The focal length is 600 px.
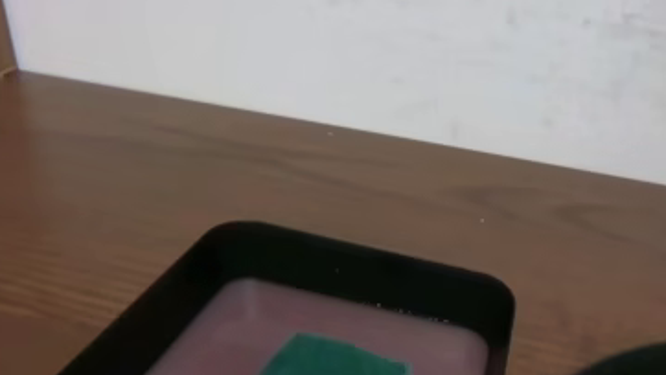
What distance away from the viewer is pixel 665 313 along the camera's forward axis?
1.244 ft

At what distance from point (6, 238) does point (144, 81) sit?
28.9cm

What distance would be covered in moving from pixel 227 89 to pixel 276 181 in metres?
0.174

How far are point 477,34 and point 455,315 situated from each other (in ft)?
0.977

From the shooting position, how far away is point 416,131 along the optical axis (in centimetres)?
60.9

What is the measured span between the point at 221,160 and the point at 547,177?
304 millimetres

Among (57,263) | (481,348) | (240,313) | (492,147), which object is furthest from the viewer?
(492,147)

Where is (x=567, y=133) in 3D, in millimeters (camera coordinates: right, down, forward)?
(228, -53, 561)

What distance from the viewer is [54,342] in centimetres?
34.4

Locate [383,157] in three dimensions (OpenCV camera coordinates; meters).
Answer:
(0.050, -0.029, 0.581)

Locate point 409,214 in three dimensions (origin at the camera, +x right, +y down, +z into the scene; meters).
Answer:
(0.063, 0.022, 0.486)

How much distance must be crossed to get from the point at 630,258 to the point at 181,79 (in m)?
0.481

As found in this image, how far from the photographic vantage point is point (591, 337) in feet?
1.171

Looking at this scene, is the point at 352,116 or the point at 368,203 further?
the point at 352,116

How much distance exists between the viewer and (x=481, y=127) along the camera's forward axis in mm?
587

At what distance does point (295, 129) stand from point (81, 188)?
0.696ft

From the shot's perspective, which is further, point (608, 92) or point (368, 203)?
point (608, 92)

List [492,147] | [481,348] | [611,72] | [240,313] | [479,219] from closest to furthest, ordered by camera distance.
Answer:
1. [481,348]
2. [240,313]
3. [479,219]
4. [611,72]
5. [492,147]

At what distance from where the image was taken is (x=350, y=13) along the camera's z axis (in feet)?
1.899

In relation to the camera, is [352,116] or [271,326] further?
[352,116]

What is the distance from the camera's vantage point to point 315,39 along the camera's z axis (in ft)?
1.972

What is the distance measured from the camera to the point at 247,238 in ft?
1.249

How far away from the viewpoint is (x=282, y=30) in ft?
1.994
